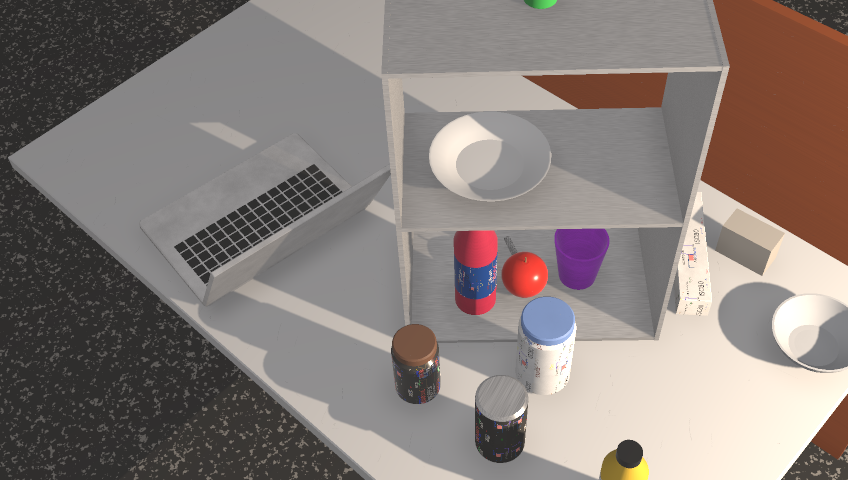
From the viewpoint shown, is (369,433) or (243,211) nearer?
(369,433)

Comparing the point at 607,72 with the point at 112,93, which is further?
the point at 112,93

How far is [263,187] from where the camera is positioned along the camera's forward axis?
1654 mm

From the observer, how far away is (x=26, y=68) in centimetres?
295.0

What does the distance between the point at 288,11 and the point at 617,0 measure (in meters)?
0.953

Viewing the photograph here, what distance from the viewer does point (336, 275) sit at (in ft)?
5.102

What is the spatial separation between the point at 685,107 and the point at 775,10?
0.418m

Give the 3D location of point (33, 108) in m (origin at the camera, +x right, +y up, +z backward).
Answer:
(-1.078, 0.363, -2.847)

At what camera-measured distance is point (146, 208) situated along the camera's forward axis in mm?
1652

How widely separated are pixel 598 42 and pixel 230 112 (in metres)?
0.866

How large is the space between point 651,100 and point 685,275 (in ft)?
1.561

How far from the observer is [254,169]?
5.509 feet

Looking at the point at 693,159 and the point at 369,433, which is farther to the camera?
the point at 369,433

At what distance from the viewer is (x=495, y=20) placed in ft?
3.656

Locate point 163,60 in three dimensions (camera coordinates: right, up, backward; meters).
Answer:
(-0.472, 0.325, -1.869)

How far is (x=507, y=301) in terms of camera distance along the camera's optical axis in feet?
4.941

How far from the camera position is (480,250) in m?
1.379
